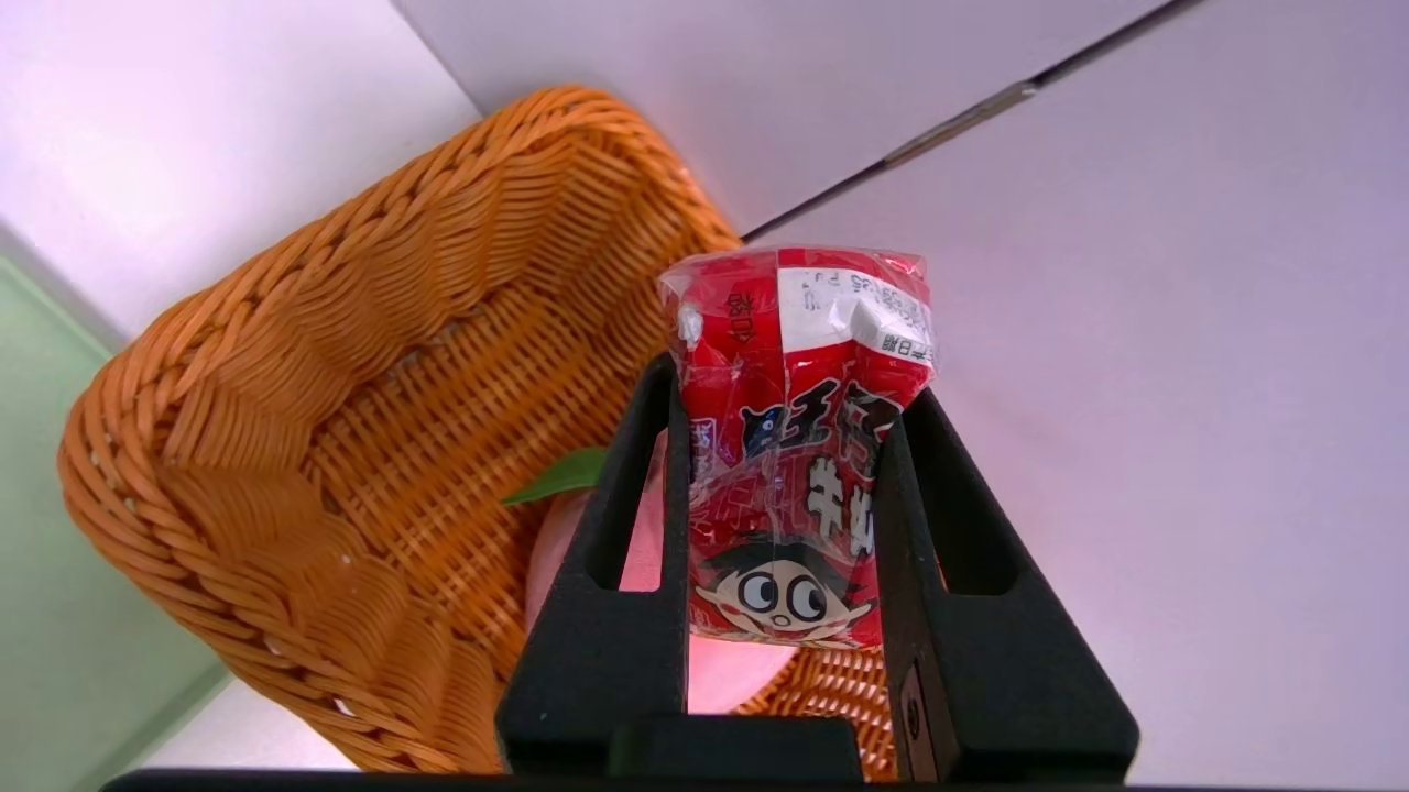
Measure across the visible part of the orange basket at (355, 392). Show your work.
True span ≈ 17.3 cm
Edge pixels: (243, 680), (505, 108)
Span in the image = √((505 − 243)² + (680 − 108)²) = 629 px
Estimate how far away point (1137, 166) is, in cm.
16.9
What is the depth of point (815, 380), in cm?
9.9
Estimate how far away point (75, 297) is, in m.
0.22
